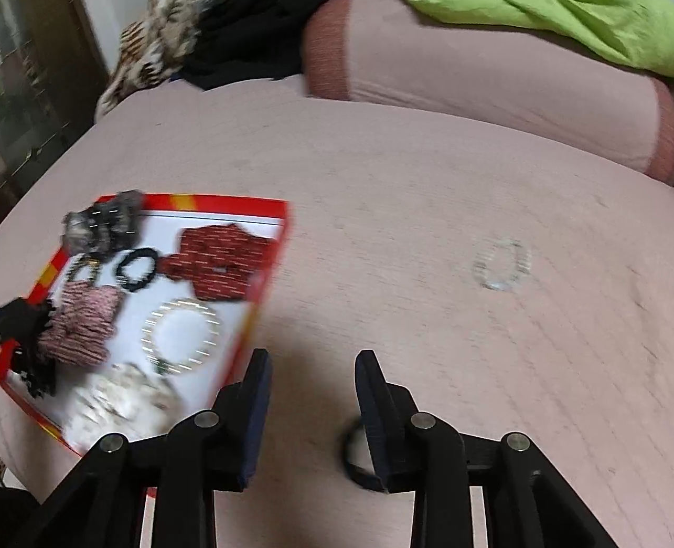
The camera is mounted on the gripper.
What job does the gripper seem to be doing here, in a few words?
Gathering hair ties into a tray

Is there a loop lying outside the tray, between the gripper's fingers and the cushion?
Yes, a pale, clear-looking loop is lying on the pink fabric there.

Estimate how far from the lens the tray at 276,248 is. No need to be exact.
The camera is 27 cm from the tray at 276,248.

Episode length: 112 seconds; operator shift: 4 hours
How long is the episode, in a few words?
112 seconds

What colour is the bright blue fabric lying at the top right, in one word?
Green

